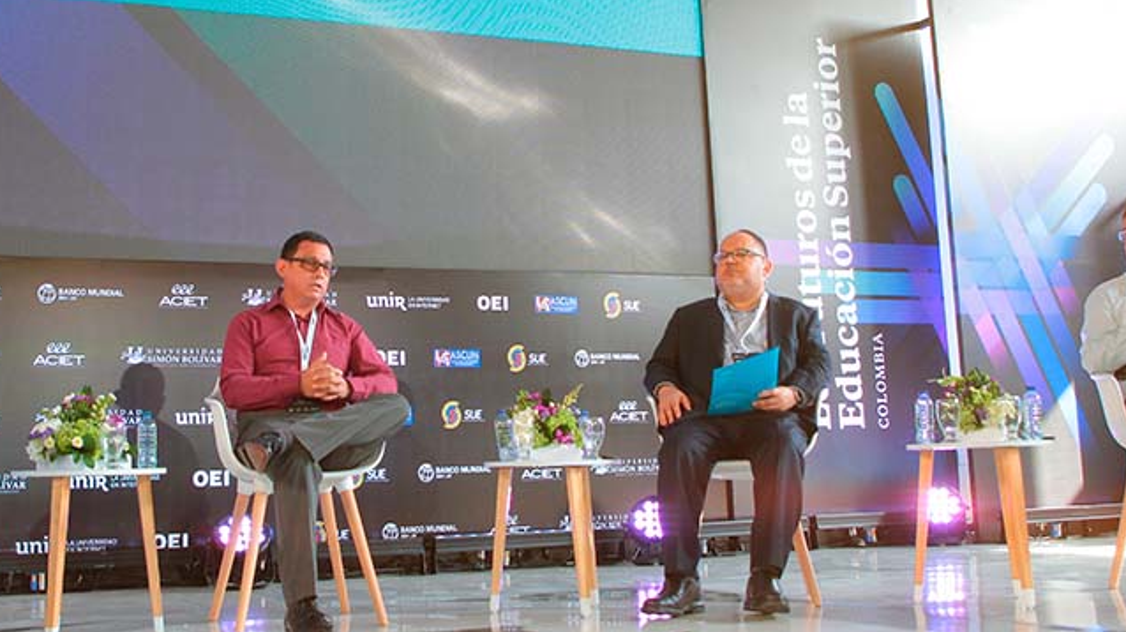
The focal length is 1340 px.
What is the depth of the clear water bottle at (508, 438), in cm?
390.6
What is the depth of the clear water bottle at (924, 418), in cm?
421.9
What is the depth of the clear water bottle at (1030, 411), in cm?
403.9
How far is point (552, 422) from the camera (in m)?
3.871
